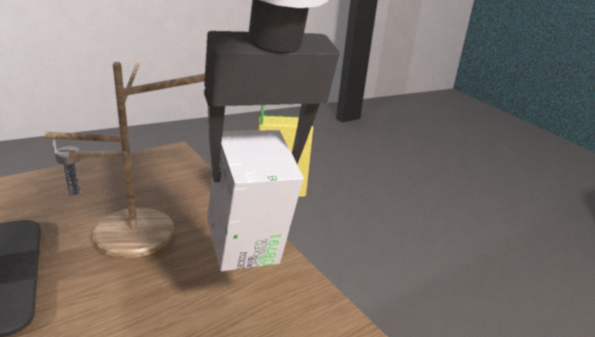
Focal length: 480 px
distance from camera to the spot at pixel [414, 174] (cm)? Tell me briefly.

Looks like 255.9 centimetres.

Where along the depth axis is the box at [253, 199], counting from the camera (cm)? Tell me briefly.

Approximately 43.2 centimetres.

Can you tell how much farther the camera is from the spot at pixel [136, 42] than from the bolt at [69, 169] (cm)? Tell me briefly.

by 200.7 centimetres

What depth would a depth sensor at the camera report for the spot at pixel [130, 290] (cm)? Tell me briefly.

The depth is 59.5 centimetres.

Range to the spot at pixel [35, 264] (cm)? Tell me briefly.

60.8 centimetres or so.

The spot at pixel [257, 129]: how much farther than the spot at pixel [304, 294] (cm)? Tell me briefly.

I'd say 231.9 centimetres.

